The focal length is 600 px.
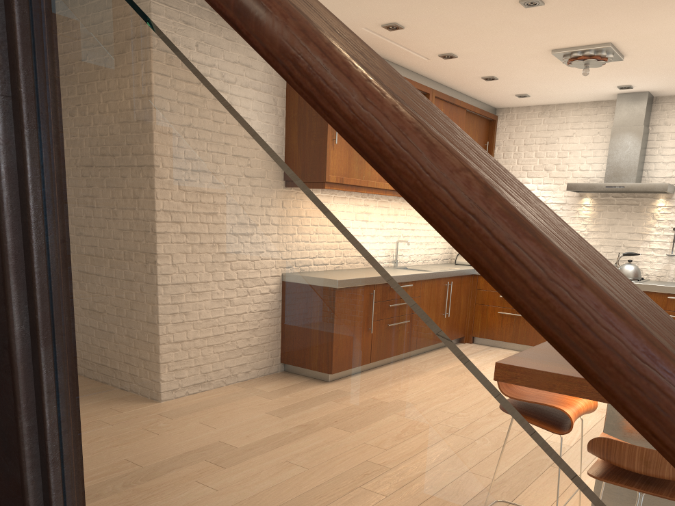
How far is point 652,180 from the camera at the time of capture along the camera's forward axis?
6.64 m

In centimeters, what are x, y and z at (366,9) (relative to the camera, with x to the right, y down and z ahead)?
(20, -163, 445)

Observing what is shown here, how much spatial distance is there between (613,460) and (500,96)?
18.8ft

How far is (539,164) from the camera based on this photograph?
737 cm

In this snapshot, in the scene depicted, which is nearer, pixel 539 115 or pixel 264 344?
pixel 264 344

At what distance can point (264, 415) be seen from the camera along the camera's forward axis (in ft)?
1.68

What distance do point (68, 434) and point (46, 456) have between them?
44mm

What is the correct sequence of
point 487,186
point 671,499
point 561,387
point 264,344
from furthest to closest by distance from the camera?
point 561,387
point 671,499
point 264,344
point 487,186

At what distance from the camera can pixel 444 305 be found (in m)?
6.69

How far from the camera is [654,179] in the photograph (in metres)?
6.63

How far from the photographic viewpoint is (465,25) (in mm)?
4668

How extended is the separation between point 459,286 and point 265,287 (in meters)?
6.63

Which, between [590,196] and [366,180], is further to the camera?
[590,196]

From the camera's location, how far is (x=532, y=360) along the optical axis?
226cm

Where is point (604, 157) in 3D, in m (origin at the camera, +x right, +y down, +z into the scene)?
(2.97, -1.04, 6.94)

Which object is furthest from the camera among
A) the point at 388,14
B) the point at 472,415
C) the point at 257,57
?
the point at 257,57

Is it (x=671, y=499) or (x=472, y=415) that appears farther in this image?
(x=671, y=499)

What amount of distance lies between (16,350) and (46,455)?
0.45 feet

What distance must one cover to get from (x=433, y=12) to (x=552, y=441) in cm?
304

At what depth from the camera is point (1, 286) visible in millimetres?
714

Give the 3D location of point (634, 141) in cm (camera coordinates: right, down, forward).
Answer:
(307, -113, 647)

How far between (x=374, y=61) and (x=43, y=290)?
0.49 meters

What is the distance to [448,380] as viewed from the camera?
1.33 feet
